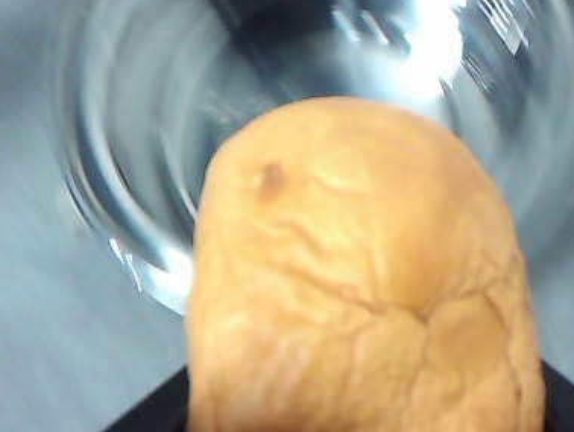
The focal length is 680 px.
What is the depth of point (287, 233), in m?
0.096
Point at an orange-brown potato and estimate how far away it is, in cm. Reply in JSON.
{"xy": [366, 339], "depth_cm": 8.8}
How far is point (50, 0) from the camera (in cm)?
46.1
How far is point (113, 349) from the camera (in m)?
0.412
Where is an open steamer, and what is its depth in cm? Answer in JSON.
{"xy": [337, 49], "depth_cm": 39.6}
